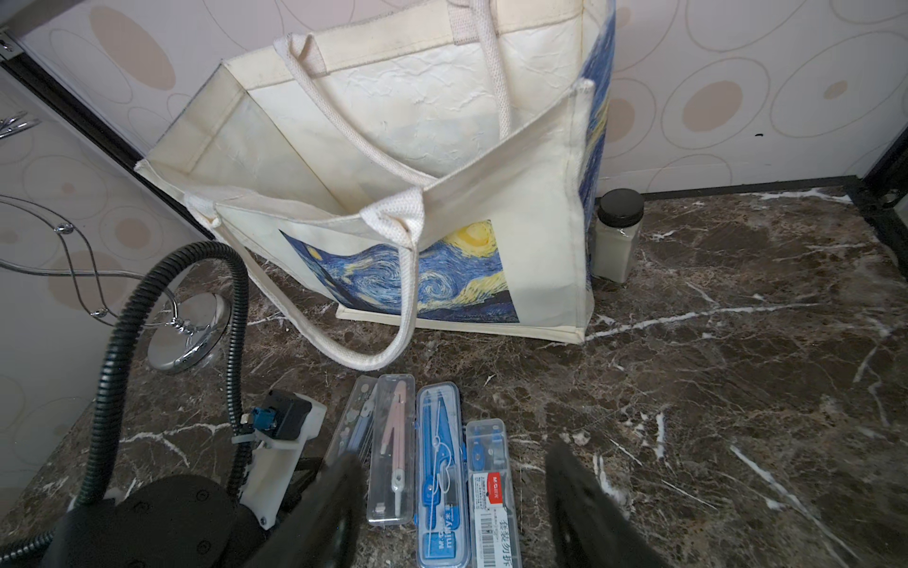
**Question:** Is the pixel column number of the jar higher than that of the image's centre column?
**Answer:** Yes.

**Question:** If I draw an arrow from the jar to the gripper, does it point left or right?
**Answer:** Left.

